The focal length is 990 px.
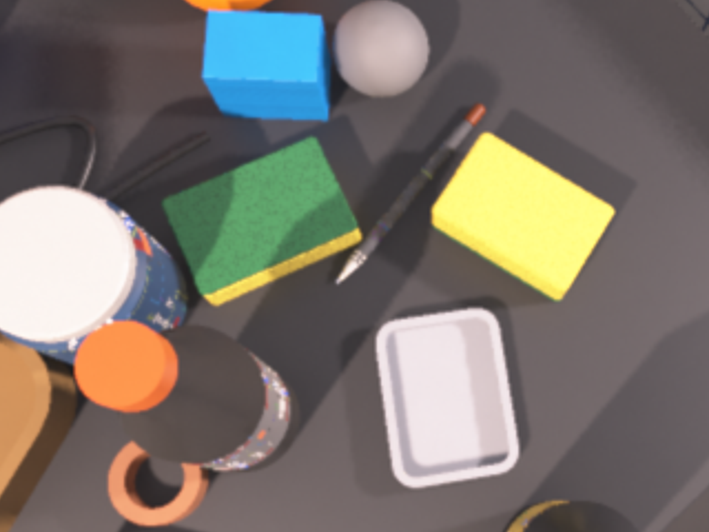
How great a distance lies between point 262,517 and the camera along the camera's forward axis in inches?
22.59

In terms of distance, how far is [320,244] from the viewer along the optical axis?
0.577 metres

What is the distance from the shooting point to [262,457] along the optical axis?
0.535 meters

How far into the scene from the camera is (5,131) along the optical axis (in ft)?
2.078

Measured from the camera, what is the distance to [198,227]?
1.912 feet
